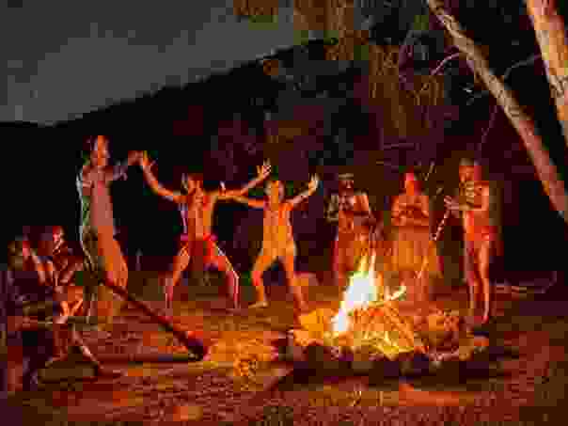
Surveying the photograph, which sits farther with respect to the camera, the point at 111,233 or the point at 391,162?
the point at 391,162

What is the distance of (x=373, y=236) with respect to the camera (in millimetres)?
10855

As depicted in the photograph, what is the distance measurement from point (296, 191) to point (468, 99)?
4760mm

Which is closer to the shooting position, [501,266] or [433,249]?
[433,249]

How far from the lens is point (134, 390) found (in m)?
6.53

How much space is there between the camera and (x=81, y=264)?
23.0 ft

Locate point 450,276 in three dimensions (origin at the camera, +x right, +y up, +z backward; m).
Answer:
(2.84, -1.09, -12.35)

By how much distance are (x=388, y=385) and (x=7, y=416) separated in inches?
130

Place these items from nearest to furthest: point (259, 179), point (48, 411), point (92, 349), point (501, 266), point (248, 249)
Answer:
point (48, 411)
point (92, 349)
point (259, 179)
point (501, 266)
point (248, 249)

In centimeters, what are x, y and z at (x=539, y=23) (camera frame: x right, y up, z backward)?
(395, 294, -1123)

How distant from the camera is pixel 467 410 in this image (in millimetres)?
5879

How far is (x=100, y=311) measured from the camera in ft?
31.0

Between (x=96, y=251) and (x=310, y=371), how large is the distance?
3641 millimetres

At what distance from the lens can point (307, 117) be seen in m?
16.4

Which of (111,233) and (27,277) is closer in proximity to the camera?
(27,277)

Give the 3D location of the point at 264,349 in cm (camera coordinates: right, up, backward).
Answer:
(-21, -149, -789)

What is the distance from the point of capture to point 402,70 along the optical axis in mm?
14910

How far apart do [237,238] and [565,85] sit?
7661mm

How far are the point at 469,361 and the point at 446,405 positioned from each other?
976 millimetres

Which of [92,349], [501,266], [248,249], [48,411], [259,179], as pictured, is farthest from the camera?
[248,249]

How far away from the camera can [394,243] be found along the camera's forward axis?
410 inches

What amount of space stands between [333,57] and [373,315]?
6.78 meters

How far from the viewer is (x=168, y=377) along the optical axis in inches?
272
